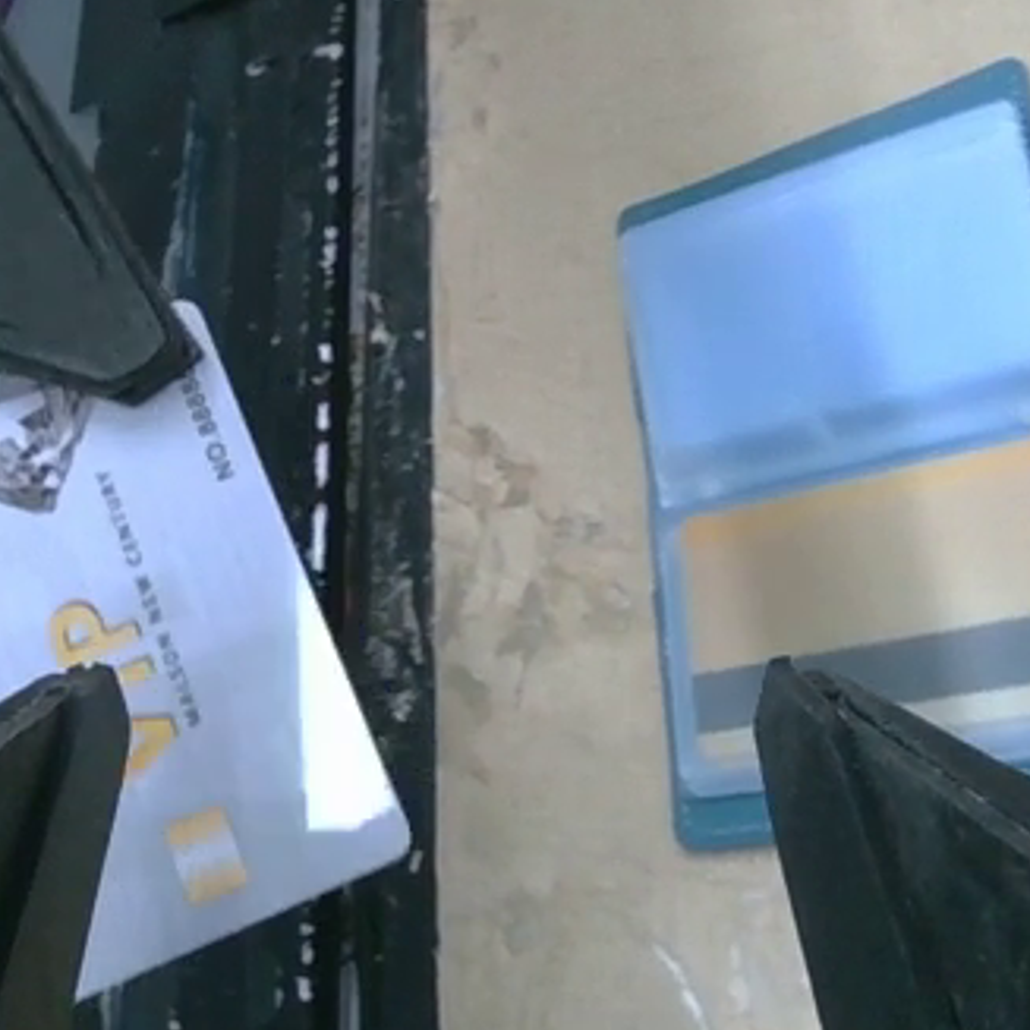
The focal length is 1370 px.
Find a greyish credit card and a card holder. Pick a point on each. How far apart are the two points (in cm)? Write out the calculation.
Greyish credit card: at (77, 515), depth: about 19.2 cm
Card holder: at (892, 515), depth: about 28.4 cm
Offset in the image plane: about 14.4 cm
Depth offset = 28.4 - 19.2 = 9.2 cm
Total distance = sqrt(offset in the image plane^2 + depth offset^2) = sqrt(14.4^2 + 9.2^2) = 17.1 cm
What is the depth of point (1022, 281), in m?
0.28
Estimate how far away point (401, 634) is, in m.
0.36
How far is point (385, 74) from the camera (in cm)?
43.7
